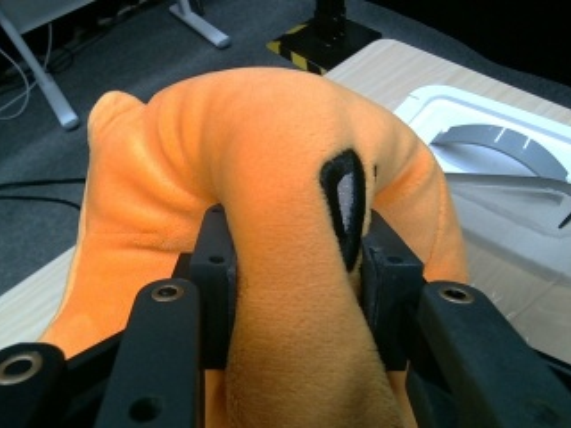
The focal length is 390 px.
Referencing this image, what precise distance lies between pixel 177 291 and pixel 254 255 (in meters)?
0.02

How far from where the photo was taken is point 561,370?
0.07 meters

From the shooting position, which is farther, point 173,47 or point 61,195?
point 173,47

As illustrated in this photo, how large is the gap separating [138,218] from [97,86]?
1.81m

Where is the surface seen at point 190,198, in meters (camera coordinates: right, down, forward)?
(-0.032, -0.005, 0.128)

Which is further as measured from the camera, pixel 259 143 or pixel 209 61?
pixel 209 61

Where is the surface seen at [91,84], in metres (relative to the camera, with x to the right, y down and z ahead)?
(-0.869, -0.581, 1.669)

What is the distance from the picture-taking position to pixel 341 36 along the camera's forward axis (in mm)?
1638

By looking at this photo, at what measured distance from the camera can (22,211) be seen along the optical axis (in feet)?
4.16

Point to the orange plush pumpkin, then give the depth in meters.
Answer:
(270, 179), 0.086 meters

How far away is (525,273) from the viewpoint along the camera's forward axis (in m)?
0.34

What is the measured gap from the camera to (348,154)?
8.9 cm

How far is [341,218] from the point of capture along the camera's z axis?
0.283 feet

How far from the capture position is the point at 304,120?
3.57 inches

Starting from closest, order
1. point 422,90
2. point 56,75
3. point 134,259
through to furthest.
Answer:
point 134,259, point 422,90, point 56,75

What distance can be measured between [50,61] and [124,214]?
2.10 meters

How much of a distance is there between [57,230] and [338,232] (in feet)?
4.43

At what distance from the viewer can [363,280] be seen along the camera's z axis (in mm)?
86
